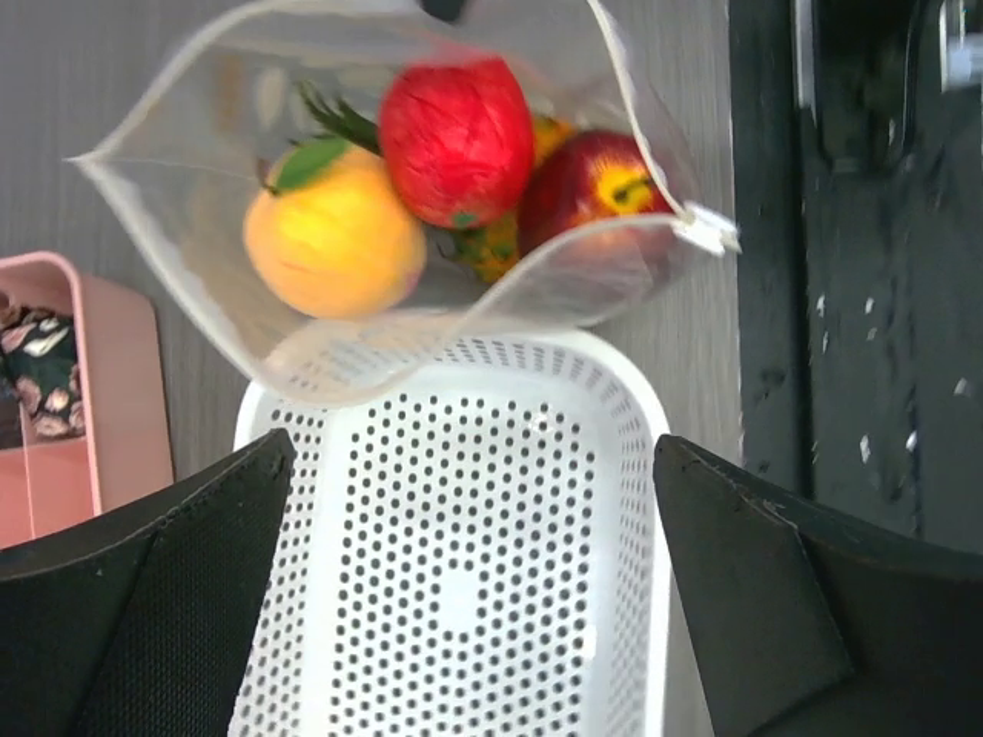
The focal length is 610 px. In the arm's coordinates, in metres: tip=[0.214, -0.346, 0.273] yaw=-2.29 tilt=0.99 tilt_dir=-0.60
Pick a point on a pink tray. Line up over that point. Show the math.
Pink tray: pixel (63, 482)
Where the gripper would land: (551, 437)
Error right in the image ≈ -0.323 m
Error up in the image ≈ -0.030 m
Image right, in the arm's axes = (cos(yaw), sin(yaw)) = (cos(-2.29), sin(-2.29)) = (-0.659, -0.752)
Image up, in the arm's axes = (-sin(yaw), cos(yaw)) = (0.752, -0.659)
Move = error right × image right + error up × image up = -0.323 × (-0.659, -0.752) + (-0.030) × (0.752, -0.659) = (0.190, 0.263) m
New position = tip + move = (0.214, -0.346) + (0.190, 0.263) = (0.404, -0.083) m
Distance to move = √(0.190² + 0.263²) = 0.324 m
Lined up already (within 0.02 m)? 0.324 ≥ 0.02, so no
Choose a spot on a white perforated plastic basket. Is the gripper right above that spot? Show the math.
White perforated plastic basket: pixel (469, 579)
Where the gripper would land: (551, 437)
Error right in the image ≈ -0.054 m
Error up in the image ≈ -0.093 m
Image right, in the arm's axes = (cos(yaw), sin(yaw)) = (cos(-2.29), sin(-2.29)) = (-0.659, -0.752)
Image up, in the arm's axes = (-sin(yaw), cos(yaw)) = (0.752, -0.659)
Move = error right × image right + error up × image up = -0.054 × (-0.659, -0.752) + (-0.093) × (0.752, -0.659) = (-0.034, 0.102) m
New position = tip + move = (0.214, -0.346) + (-0.034, 0.102) = (0.180, -0.244) m
Distance to move = √((-0.034)² + 0.102²) = 0.108 m
Lined up (within 0.02 m)? 0.108 ≥ 0.02, so no
